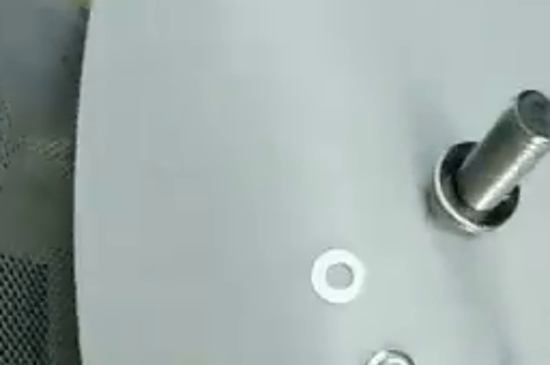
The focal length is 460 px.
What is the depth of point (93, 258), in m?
0.17
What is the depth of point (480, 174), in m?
0.14
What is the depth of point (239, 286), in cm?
16.8
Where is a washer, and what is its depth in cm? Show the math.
Pixel: (336, 256)
Endpoints: (338, 250), (338, 303)
Apparent size = 303 - 250 = 53 px
Physical size ≈ 2.0 cm
Distance from the camera = focal length * physical size / apparent size = 460 * 2.0 / 53 = 17.4 cm
